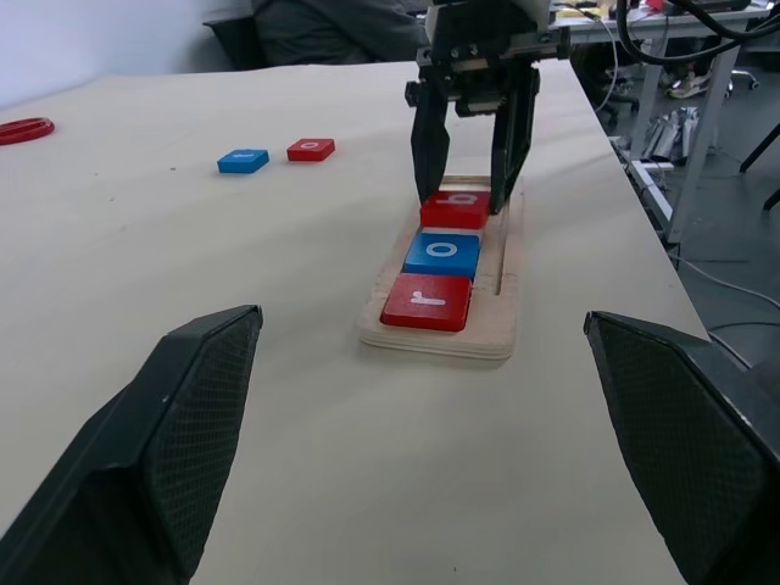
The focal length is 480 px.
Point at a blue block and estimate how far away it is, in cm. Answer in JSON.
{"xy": [451, 255], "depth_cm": 20.4}
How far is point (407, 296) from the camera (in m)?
0.182
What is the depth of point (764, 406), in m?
0.061
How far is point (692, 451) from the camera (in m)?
0.067
